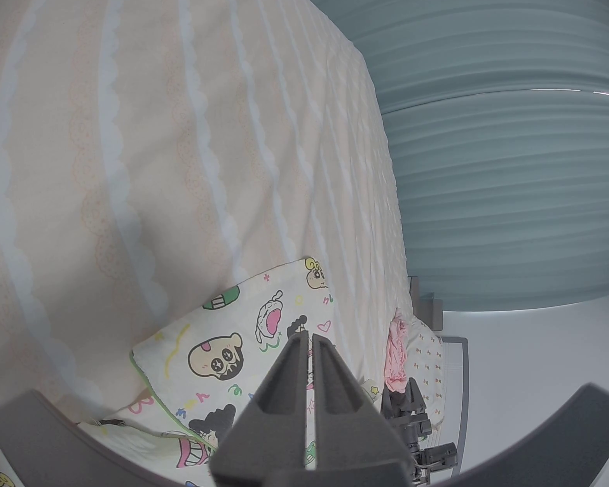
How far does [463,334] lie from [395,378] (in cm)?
110.0

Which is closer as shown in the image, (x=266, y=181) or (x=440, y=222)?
(x=266, y=181)

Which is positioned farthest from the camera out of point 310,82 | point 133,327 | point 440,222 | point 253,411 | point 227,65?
point 440,222

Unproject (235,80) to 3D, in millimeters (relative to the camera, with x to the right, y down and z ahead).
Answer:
(-77, -177, 173)

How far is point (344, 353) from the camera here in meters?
0.370

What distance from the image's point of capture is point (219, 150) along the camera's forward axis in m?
0.164

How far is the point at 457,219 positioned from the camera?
1.142m

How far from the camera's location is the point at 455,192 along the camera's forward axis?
106.7cm

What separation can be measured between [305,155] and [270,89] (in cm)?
10.4

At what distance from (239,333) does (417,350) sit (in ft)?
4.174

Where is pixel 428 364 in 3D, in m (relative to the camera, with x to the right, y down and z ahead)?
(0.761, 0.760, 1.019)

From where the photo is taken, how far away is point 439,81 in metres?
0.772

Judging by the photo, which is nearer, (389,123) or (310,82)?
(310,82)

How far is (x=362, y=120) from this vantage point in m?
0.572

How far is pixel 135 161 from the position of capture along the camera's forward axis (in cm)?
10.6

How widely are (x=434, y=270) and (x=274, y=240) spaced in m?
1.668

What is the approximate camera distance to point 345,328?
0.375 m

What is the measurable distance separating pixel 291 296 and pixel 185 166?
0.170 metres

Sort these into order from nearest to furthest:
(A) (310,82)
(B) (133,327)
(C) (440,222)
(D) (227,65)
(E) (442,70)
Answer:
(B) (133,327) → (D) (227,65) → (A) (310,82) → (E) (442,70) → (C) (440,222)

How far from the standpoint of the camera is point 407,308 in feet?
3.639

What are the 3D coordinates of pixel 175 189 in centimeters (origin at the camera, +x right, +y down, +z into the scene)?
(-9.7, -3.9, 13.2)

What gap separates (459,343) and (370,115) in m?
1.678
